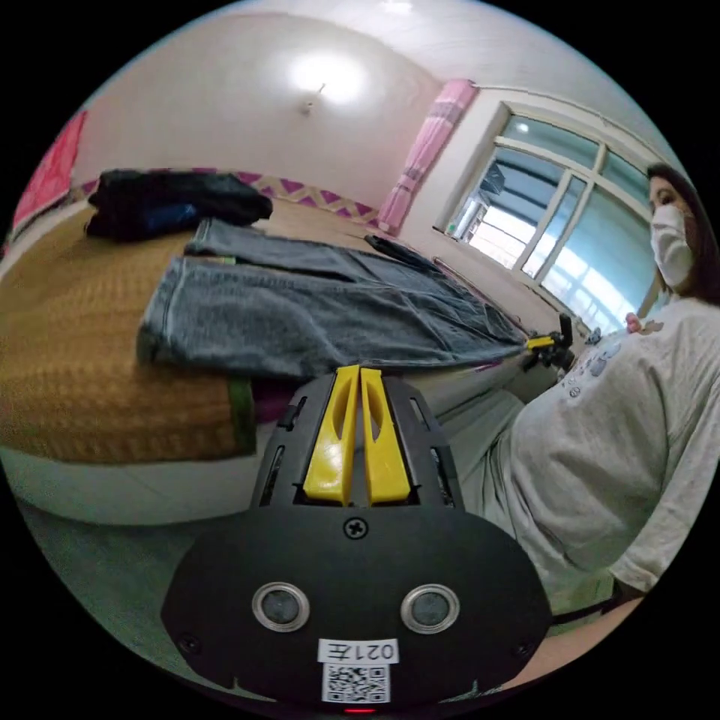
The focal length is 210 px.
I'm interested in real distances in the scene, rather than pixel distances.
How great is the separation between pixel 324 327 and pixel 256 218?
0.49 meters

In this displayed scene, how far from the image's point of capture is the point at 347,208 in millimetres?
1859

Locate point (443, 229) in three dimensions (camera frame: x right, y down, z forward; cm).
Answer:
(75.3, -131.4, 168.4)

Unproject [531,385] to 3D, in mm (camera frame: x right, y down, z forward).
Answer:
(1141, 121, 1179)

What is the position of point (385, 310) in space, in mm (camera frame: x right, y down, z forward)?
(36, -98, 360)

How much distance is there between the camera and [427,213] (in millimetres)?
1687

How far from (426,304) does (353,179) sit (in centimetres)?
211.0

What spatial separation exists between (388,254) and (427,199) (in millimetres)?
1506

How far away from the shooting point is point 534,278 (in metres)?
1.23

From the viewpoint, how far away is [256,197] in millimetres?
419

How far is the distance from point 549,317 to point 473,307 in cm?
96.9

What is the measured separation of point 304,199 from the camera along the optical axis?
159.9 centimetres

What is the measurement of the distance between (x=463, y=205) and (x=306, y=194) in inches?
58.42

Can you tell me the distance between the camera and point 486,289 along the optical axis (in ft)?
4.72

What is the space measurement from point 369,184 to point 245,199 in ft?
6.61

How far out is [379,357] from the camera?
0.898 ft

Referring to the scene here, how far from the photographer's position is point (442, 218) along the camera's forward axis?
1.62 m

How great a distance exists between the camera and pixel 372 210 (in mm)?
1976
